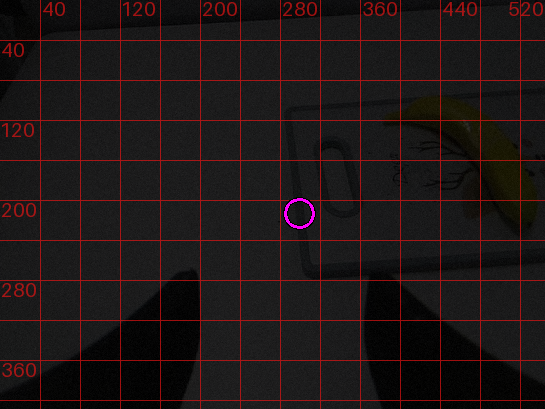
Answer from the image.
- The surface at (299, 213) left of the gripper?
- no
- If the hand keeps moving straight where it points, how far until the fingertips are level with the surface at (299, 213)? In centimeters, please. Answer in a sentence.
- The surface at (299, 213) is 27 centimetres ahead.
